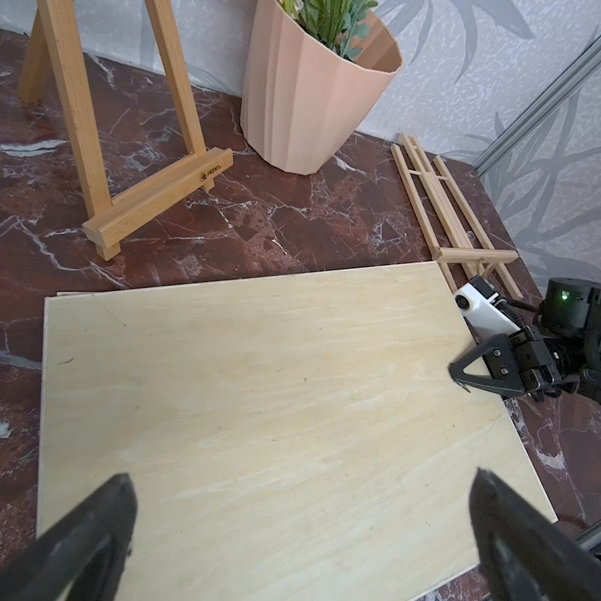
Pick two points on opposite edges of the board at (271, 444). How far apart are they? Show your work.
Physical size ≈ 47.1 cm
Edge pixels: (40, 466), (512, 422)
Size in pixels = sqrt((512 - 40)^2 + (466 - 422)^2) = 474 px
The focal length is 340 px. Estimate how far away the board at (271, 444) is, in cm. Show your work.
Depth = focal length * physical size / size in pixels = 340 * 47.1 / 474 = 33.8 cm
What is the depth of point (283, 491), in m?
0.296
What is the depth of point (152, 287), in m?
0.358
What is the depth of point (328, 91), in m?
0.407
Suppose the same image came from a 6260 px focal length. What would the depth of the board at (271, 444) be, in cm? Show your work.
Depth = focal length * physical size / size in pixels = 6260 * 47.1 / 474 = 622.0 cm
